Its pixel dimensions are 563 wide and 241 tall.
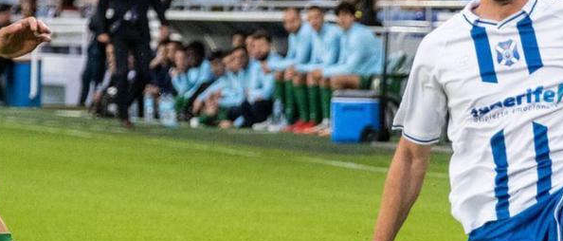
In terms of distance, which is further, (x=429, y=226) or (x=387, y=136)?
(x=387, y=136)

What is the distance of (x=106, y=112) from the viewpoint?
21955mm

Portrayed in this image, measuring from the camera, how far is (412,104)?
5.16 meters

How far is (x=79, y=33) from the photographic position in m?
26.5

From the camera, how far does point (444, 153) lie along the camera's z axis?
16.4 m

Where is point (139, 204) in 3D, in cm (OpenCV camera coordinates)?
(-104, 61, 1149)

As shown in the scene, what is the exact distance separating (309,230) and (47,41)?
16.5 ft

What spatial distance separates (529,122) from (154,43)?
2013 centimetres

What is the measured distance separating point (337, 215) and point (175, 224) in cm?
127

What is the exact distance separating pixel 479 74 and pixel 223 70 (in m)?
16.2

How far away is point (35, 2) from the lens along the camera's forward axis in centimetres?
2758

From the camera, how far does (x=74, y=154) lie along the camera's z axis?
15.8 meters

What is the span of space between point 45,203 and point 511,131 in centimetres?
699

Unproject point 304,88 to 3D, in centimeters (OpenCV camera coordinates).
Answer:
(29, -40, 1958)

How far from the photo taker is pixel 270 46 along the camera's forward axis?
69.8 ft

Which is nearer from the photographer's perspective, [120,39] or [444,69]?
[444,69]

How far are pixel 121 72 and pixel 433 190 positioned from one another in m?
7.62

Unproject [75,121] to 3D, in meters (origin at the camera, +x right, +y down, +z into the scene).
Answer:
(-2.76, 0.02, 20.97)

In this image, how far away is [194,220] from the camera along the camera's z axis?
10594mm

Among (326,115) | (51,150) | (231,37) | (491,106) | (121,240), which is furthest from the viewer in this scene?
(231,37)

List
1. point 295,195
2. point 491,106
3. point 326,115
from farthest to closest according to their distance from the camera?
1. point 326,115
2. point 295,195
3. point 491,106

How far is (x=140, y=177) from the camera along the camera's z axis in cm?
1349

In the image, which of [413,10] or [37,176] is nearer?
[37,176]
